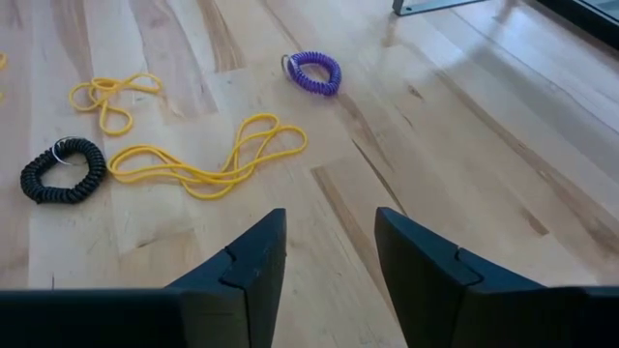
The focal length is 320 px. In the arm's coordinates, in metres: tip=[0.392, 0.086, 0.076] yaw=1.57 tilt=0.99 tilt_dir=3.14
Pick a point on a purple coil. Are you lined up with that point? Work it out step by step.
Purple coil: pixel (325, 88)
Spot straight below the gripper: (325, 296)
Error right in the image ≈ 0.004 m
Error up in the image ≈ 0.167 m
Image right, in the arm's axes = (cos(yaw), sin(yaw)) = (cos(1.57), sin(1.57)) = (0.001, 1.000)
Image up, in the arm's axes = (-sin(yaw), cos(yaw)) = (-1.000, 0.001)
Move = error right * image right + error up * image up = 0.004 * (0.001, 1.000) + 0.167 * (-1.000, 0.001) = (-0.167, 0.004) m
New position = tip + move = (0.392, 0.086) + (-0.167, 0.004) = (0.225, 0.090) m
Length of the move = sqrt((-0.167)^2 + 0.004^2) = 0.167 m
Lined up (within 0.02 m)? 0.167 >= 0.02, so no
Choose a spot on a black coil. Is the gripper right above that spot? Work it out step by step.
Black coil: pixel (42, 193)
Spot straight below the gripper: (325, 296)
Error right in the image ≈ -0.177 m
Error up in the image ≈ 0.055 m
Image right, in the arm's axes = (cos(yaw), sin(yaw)) = (cos(1.57), sin(1.57)) = (0.001, 1.000)
Image up, in the arm's axes = (-sin(yaw), cos(yaw)) = (-1.000, 0.001)
Move = error right * image right + error up * image up = -0.177 * (0.001, 1.000) + 0.055 * (-1.000, 0.001) = (-0.055, -0.177) m
New position = tip + move = (0.392, 0.086) + (-0.055, -0.177) = (0.337, -0.091) m
Length of the move = sqrt((-0.055)^2 + (-0.177)^2) = 0.185 m
Lined up (within 0.02 m)? 0.185 >= 0.02, so no
